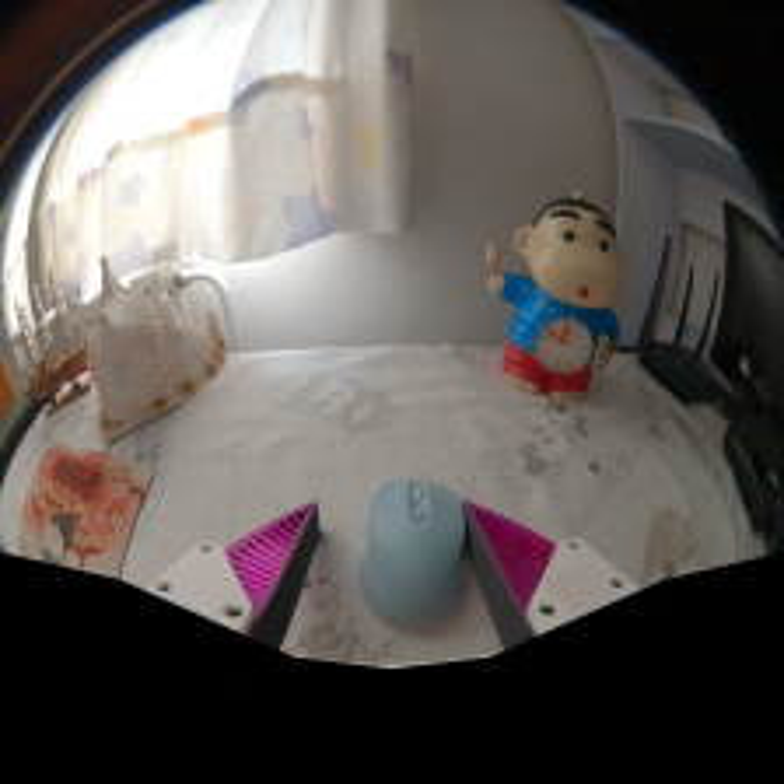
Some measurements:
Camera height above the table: 19.0 centimeters
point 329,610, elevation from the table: 0.0 centimeters
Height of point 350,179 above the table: 22.0 centimeters
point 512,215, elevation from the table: 17.2 centimeters
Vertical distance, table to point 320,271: 3.8 centimeters
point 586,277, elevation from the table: 14.4 centimeters
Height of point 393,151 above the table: 26.3 centimeters
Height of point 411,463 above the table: 0.0 centimeters
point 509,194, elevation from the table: 21.6 centimeters
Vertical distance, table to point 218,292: 3.2 centimeters
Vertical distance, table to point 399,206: 16.9 centimeters
